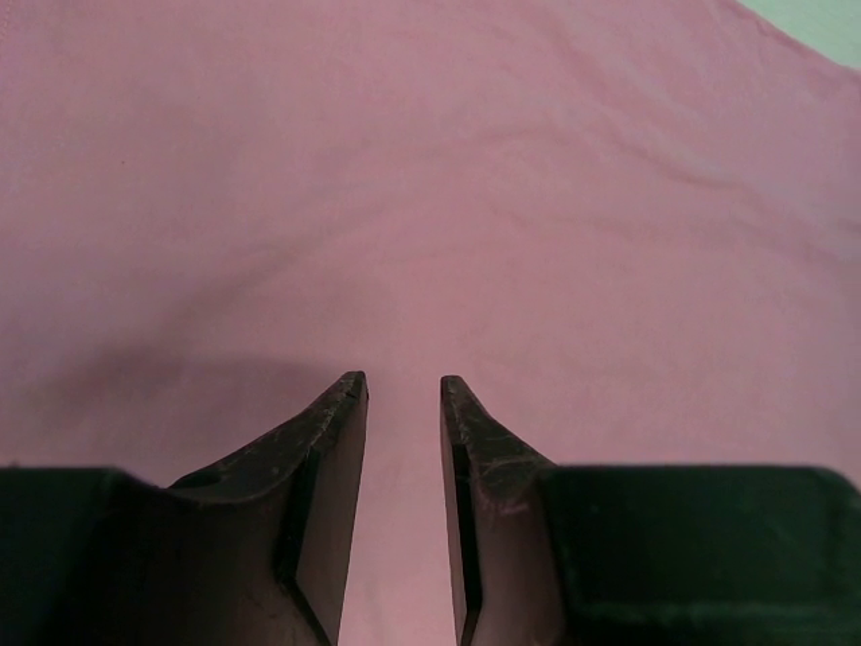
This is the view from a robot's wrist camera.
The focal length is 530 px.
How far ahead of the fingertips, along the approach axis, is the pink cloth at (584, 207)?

107 mm from the fingertips.

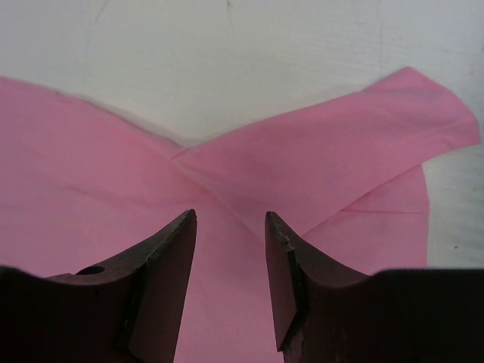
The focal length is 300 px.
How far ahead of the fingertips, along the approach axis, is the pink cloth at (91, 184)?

87 mm from the fingertips.

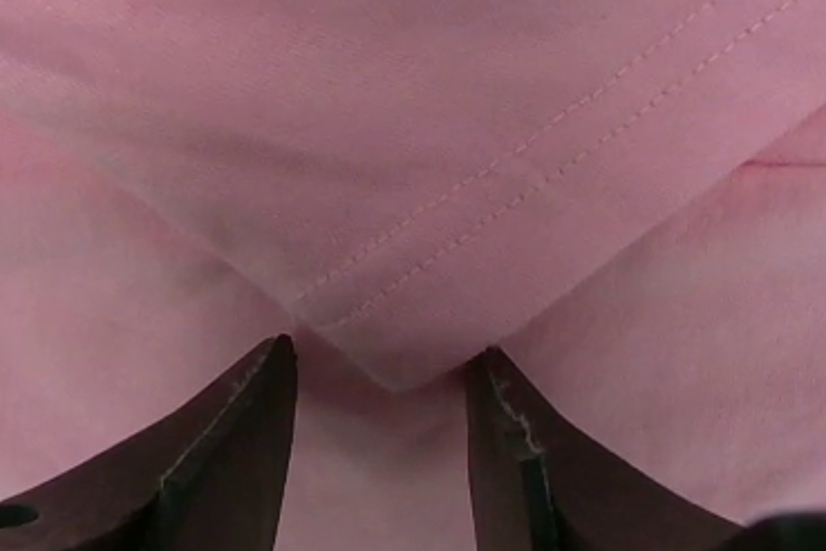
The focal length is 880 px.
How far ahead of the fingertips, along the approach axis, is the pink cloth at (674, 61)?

21 mm from the fingertips.

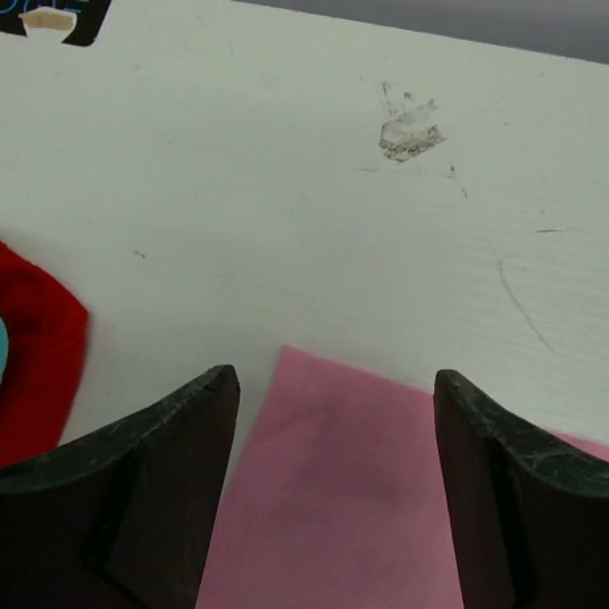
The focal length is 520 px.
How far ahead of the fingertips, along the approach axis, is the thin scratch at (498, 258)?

67 mm from the fingertips.

